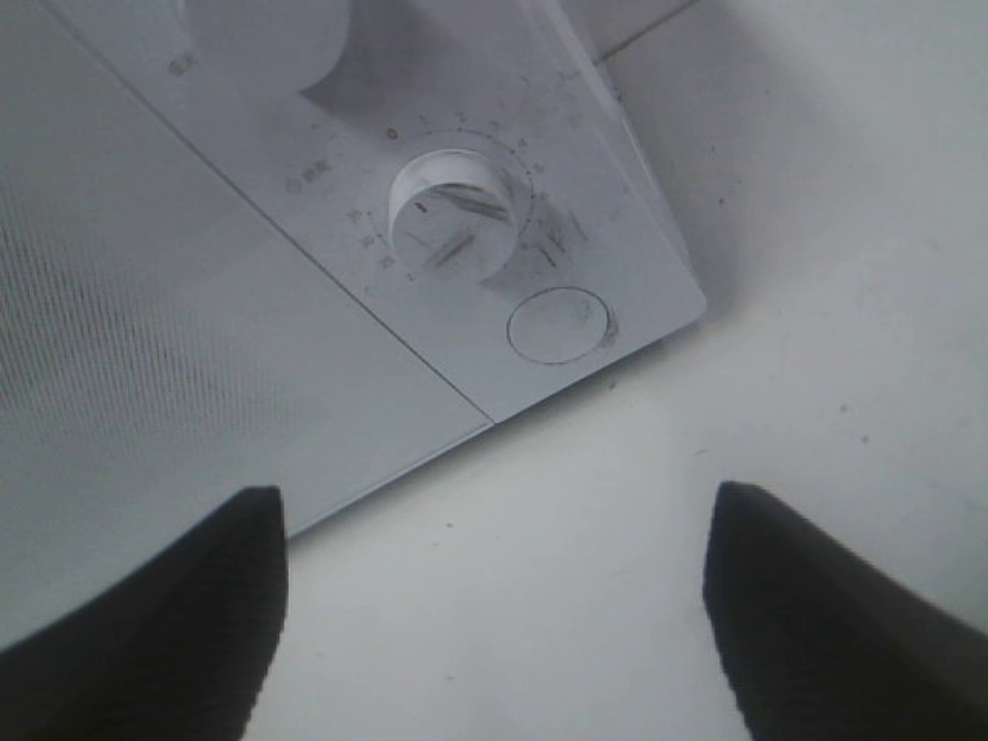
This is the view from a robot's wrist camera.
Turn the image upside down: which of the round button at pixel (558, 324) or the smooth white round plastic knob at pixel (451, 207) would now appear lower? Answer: The smooth white round plastic knob.
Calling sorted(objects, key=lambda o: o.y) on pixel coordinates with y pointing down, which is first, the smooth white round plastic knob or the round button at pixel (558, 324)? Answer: The smooth white round plastic knob.
